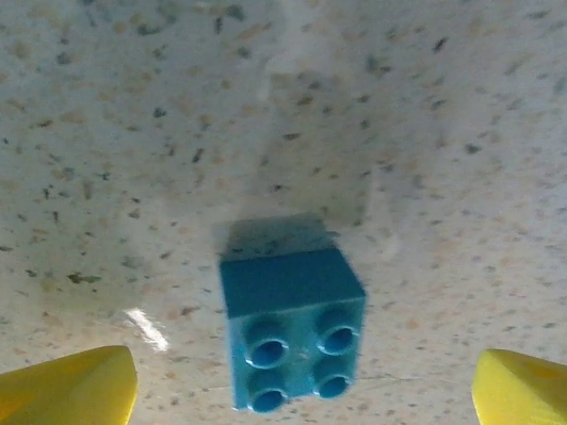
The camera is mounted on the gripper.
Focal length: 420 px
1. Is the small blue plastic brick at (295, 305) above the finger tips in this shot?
Yes
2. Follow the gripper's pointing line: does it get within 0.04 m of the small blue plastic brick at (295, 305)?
Yes
